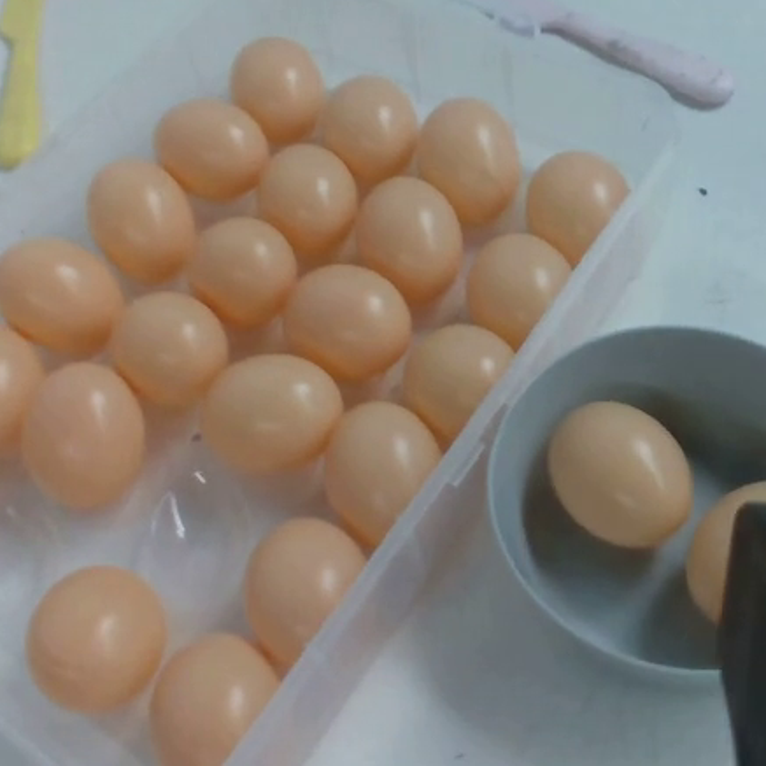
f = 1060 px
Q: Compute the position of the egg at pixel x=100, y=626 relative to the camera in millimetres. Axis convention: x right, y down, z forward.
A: (-101, 86, 341)
